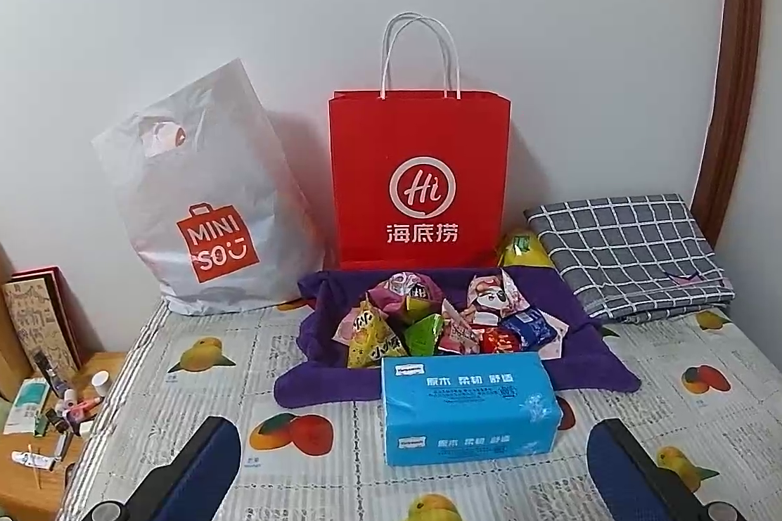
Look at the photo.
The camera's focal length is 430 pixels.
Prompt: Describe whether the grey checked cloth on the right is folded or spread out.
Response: The grey checked cloth is folded.

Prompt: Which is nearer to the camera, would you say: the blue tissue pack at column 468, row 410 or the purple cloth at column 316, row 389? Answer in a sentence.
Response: Depth-wise, of the blue tissue pack at column 468, row 410 and the purple cloth at column 316, row 389, the nearer is the blue tissue pack.

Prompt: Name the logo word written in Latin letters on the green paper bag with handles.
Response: The bag is red; it says "Hi".

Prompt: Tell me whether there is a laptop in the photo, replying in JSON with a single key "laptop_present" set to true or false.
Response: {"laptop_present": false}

